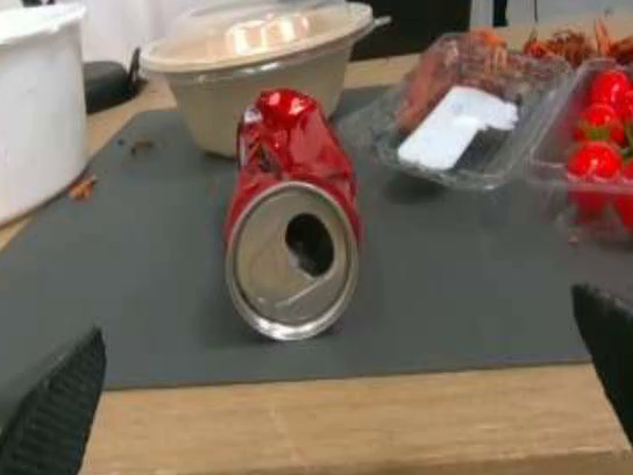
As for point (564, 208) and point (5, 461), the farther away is point (564, 208).
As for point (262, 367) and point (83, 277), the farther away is point (83, 277).
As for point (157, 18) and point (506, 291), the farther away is point (157, 18).
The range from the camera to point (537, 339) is 22.7 centimeters.
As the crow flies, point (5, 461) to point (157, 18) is 73.7 centimeters.
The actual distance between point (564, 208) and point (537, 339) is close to 8.5 centimeters.
